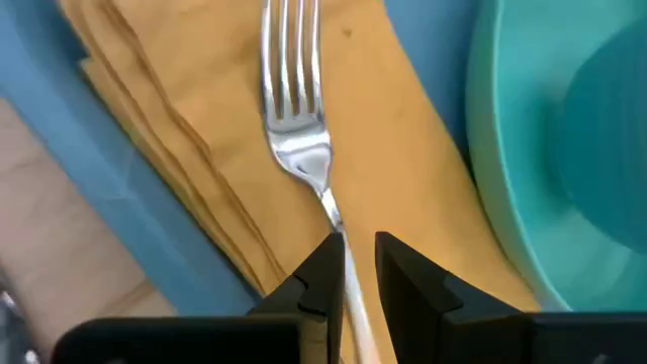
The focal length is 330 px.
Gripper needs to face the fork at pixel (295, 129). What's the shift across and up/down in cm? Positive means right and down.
-2.2, -3.2
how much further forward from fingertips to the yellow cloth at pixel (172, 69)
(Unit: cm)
1.3
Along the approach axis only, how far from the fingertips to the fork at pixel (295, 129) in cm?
3.0
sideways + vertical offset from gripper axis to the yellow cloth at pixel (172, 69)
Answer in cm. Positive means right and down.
-5.9, -5.5
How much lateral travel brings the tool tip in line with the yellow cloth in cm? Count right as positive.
-5.9
